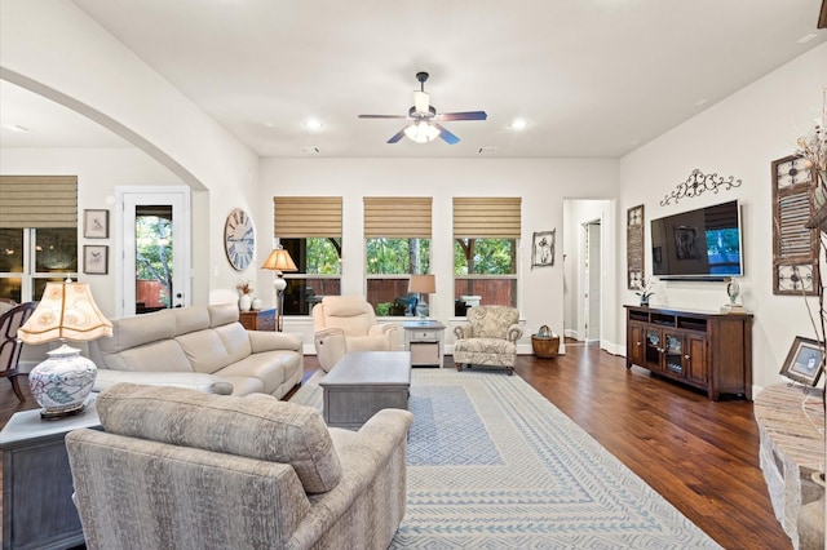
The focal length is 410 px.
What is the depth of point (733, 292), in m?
4.062
